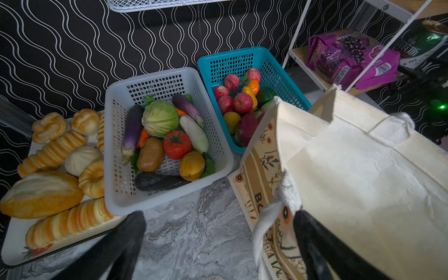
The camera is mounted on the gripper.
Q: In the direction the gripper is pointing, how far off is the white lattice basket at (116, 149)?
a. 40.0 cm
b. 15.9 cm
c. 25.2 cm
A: c
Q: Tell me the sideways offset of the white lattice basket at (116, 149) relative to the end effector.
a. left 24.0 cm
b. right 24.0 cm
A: a
